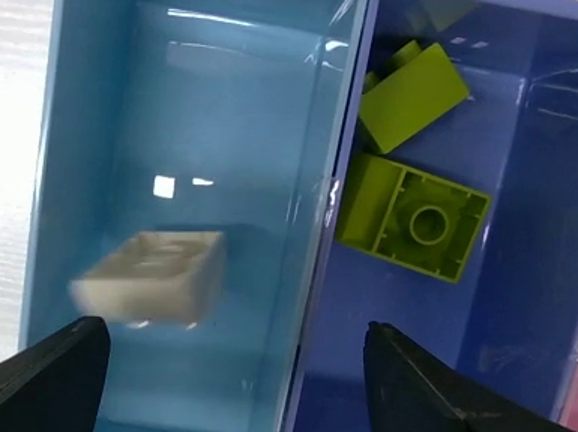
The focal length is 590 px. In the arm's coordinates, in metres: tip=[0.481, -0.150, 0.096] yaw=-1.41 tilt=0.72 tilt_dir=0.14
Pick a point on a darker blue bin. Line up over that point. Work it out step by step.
Darker blue bin: at (553, 203)
Spot straight below the gripper: (232, 278)
Error right in the picture ~ 0.097 m
Error up in the picture ~ 0.032 m
Picture right, in the arm's axes = (cos(yaw), sin(yaw)) = (cos(-1.41), sin(-1.41)) = (0.160, -0.987)
Picture up, in the arm's axes = (-sin(yaw), cos(yaw)) = (0.987, 0.160)
Move = error right * picture right + error up * picture up = 0.097 * (0.160, -0.987) + 0.032 * (0.987, 0.160) = (0.047, -0.091) m
New position = tip + move = (0.481, -0.150) + (0.047, -0.091) = (0.528, -0.241) m
Length of the move = sqrt(0.047**2 + (-0.091)**2) = 0.102 m
Lined up before moving (within 0.02 m)? 0.102 >= 0.02, so no
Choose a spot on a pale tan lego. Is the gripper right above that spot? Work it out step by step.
Pale tan lego: at (155, 278)
Spot straight below the gripper: (232, 278)
Error right in the picture ~ -0.020 m
Error up in the picture ~ 0.011 m
Picture right, in the arm's axes = (cos(yaw), sin(yaw)) = (cos(-1.41), sin(-1.41)) = (0.160, -0.987)
Picture up, in the arm's axes = (-sin(yaw), cos(yaw)) = (0.987, 0.160)
Move = error right * picture right + error up * picture up = -0.020 * (0.160, -0.987) + 0.011 * (0.987, 0.160) = (0.008, 0.022) m
New position = tip + move = (0.481, -0.150) + (0.008, 0.022) = (0.489, -0.128) m
Length of the move = sqrt(0.008**2 + 0.022**2) = 0.023 m
Lined up (within 0.02 m)? 0.023 >= 0.02, so no
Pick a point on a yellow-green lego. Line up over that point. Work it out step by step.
Yellow-green lego: at (421, 215)
Spot straight below the gripper: (232, 278)
Error right in the picture ~ 0.063 m
Error up in the picture ~ 0.026 m
Picture right, in the arm's axes = (cos(yaw), sin(yaw)) = (cos(-1.41), sin(-1.41)) = (0.160, -0.987)
Picture up, in the arm's axes = (-sin(yaw), cos(yaw)) = (0.987, 0.160)
Move = error right * picture right + error up * picture up = 0.063 * (0.160, -0.987) + 0.026 * (0.987, 0.160) = (0.036, -0.058) m
New position = tip + move = (0.481, -0.150) + (0.036, -0.058) = (0.517, -0.208) m
Length of the move = sqrt(0.036**2 + (-0.058)**2) = 0.068 m
Lined up before moving (within 0.02 m)? 0.068 >= 0.02, so no
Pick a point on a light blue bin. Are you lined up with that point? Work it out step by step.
Light blue bin: at (87, 128)
Spot straight below the gripper: (232, 278)
Error right in the picture ~ -0.043 m
Error up in the picture ~ 0.054 m
Picture right, in the arm's axes = (cos(yaw), sin(yaw)) = (cos(-1.41), sin(-1.41)) = (0.160, -0.987)
Picture up, in the arm's axes = (-sin(yaw), cos(yaw)) = (0.987, 0.160)
Move = error right * picture right + error up * picture up = -0.043 * (0.160, -0.987) + 0.054 * (0.987, 0.160) = (0.046, 0.051) m
New position = tip + move = (0.481, -0.150) + (0.046, 0.051) = (0.527, -0.099) m
Length of the move = sqrt(0.046**2 + 0.051**2) = 0.069 m
Lined up (within 0.02 m)? 0.069 >= 0.02, so no
